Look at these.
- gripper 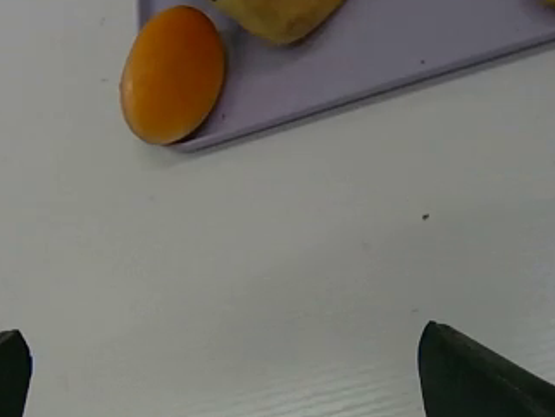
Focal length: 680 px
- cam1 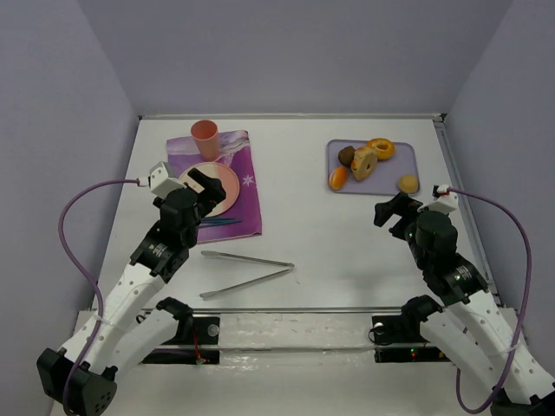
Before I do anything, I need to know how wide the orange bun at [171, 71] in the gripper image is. 0.06 m.
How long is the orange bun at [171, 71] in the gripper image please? 0.08 m.
